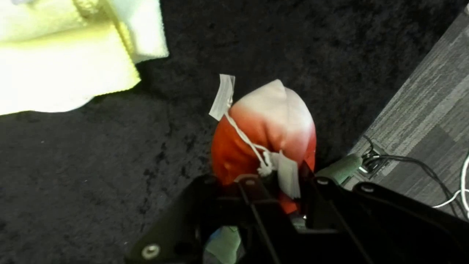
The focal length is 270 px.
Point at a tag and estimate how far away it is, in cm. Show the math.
Pixel: (288, 183)
Opposite edges: (286, 156), (290, 197)
Span in the image = √((290 − 286)² + (197 − 156)²) = 41 px
True span ≈ 2.1 cm
Depth = focal length × true span / span in the image = 270 × 2.1 / 41 = 13.8 cm
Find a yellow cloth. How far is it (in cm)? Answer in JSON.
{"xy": [67, 64], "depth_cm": 18.6}
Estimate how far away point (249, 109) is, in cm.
15.2
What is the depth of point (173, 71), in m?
0.231
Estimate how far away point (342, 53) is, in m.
0.240
